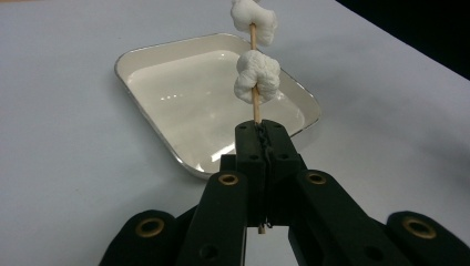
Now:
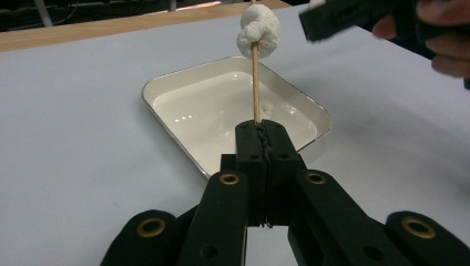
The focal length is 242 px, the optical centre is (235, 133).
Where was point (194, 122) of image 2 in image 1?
[174, 103]
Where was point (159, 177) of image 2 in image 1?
[130, 163]
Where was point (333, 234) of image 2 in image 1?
on the gripper
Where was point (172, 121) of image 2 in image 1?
[148, 101]
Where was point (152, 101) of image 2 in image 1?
[127, 77]
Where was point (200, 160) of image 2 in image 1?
[176, 145]
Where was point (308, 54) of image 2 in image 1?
[301, 37]
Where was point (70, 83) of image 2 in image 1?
[32, 50]
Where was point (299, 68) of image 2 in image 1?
[291, 51]
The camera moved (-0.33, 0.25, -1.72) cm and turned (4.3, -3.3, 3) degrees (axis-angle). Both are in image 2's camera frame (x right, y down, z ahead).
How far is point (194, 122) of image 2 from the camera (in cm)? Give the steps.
In image 1: (174, 103)
Lens distortion: small
Without the rotation = (174, 103) rotated by (-4.3, 3.3, -3) degrees = (188, 124)
Disparity in x = 188 - 194 = -6 px, too small to triangulate
Estimated depth ≈ 23.4 cm
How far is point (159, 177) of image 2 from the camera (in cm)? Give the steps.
In image 1: (130, 163)
Lens distortion: small
Without the rotation = (130, 163) rotated by (-4.3, 3.3, -3) degrees = (147, 186)
Disparity in x = 147 - 159 = -12 px
Pixels from centre = 147 - 235 = -88 px
Depth = (focal length · move right - pixels from centre · move ahead) / disparity = (242 · (-0.33) - (-88) · (-1.72)) / (-12) = (-79.86 - 151.36) / (-12) = -231.22 / (-12) = 19.3 cm
